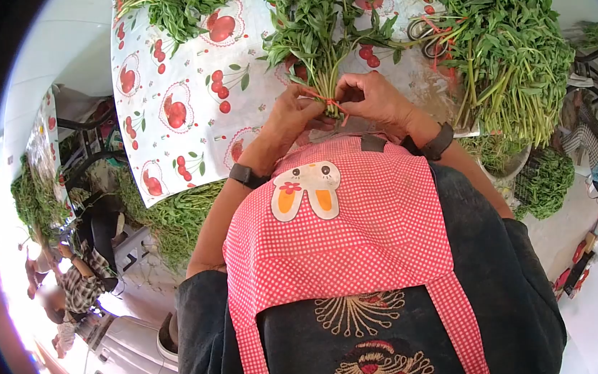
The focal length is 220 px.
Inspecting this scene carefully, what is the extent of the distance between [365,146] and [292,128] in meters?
0.109

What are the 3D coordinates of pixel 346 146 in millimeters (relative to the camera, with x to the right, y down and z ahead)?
(62, -54, 287)

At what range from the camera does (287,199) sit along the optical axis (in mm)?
187

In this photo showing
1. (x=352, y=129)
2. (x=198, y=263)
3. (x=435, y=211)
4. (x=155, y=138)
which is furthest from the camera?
(x=155, y=138)

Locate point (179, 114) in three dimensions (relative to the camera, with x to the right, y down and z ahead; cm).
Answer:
(-27.6, -16.2, 43.1)

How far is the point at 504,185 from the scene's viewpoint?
4.029ft

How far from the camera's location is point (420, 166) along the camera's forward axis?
193 millimetres

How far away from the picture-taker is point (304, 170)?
0.719 feet

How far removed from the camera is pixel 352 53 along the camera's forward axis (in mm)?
350

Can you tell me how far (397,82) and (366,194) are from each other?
298 millimetres

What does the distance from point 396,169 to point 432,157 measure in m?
0.121

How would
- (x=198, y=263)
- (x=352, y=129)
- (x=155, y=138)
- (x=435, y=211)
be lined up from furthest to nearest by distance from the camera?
(x=155, y=138)
(x=352, y=129)
(x=198, y=263)
(x=435, y=211)

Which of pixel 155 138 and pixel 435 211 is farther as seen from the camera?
pixel 155 138

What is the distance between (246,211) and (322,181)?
0.079 m

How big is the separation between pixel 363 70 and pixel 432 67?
0.146 metres

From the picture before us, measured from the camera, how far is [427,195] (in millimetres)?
170

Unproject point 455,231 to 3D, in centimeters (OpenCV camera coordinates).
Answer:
(13.5, 3.9, 15.4)

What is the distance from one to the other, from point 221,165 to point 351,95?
0.980ft

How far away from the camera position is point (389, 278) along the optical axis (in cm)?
13.9

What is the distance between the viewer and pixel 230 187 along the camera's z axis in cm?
29.7

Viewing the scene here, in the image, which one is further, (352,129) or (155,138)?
(155,138)

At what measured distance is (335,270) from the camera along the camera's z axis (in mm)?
154
